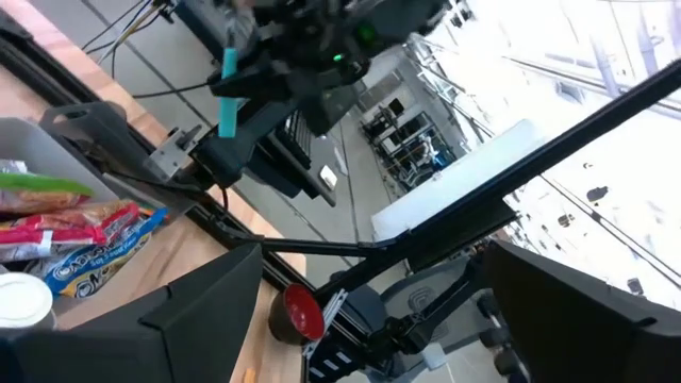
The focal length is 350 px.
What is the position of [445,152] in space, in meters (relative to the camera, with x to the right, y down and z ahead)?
(1.399, -0.579, 4.740)

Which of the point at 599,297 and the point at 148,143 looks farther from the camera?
the point at 148,143

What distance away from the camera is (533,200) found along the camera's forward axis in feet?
13.410

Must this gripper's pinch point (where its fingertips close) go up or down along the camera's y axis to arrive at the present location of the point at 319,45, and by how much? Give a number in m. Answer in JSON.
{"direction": "up", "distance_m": 0.159}

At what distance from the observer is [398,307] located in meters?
1.848

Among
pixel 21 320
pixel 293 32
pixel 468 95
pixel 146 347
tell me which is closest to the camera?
pixel 146 347

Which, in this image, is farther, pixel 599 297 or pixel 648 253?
pixel 648 253

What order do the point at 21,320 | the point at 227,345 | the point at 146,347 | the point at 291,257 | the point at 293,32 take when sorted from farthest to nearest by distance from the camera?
the point at 291,257
the point at 293,32
the point at 21,320
the point at 227,345
the point at 146,347

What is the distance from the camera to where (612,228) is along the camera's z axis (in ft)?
11.335

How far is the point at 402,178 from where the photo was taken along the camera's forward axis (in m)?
4.937

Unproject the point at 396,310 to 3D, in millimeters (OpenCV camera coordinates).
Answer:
(284, 619, 1848)

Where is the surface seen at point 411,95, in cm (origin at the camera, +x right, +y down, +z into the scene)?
(91.7, -134.8, 466.3)

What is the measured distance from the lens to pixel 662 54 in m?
2.543

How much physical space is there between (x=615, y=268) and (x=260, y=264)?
4494mm

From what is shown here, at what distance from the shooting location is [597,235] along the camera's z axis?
362.0cm

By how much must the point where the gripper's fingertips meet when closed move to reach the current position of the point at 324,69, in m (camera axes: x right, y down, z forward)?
(-0.029, -0.143, 0.232)

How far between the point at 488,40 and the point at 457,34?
1.331ft

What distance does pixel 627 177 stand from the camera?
3.401 metres

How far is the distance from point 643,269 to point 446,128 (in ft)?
8.577

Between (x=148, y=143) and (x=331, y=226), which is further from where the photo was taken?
(x=331, y=226)

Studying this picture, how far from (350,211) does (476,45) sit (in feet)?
8.789

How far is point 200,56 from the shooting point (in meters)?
3.136

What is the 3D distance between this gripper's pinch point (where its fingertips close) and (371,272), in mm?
622

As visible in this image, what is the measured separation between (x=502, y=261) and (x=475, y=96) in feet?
16.136

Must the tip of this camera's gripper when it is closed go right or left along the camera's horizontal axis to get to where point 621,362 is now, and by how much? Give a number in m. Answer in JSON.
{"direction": "right", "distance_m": 0.039}

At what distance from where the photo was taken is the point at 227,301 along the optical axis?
0.269 ft

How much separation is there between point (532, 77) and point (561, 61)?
37.8 cm
